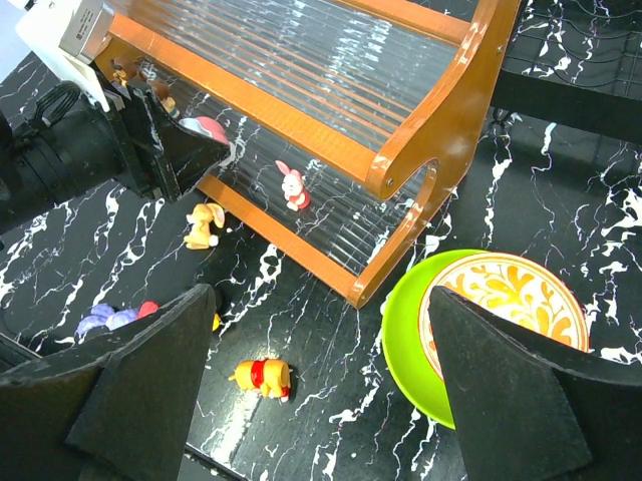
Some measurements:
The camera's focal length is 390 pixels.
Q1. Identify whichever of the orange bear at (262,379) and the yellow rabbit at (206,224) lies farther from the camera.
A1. The yellow rabbit.

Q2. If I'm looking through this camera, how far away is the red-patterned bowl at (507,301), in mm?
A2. ~320 millimeters.

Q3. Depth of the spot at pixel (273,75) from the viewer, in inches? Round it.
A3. ~17 inches.

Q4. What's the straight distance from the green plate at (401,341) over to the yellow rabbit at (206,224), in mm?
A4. ~227 millimeters.

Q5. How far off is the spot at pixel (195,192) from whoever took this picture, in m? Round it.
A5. ~0.45 meters.

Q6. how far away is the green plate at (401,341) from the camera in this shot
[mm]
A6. ~337 millimeters.

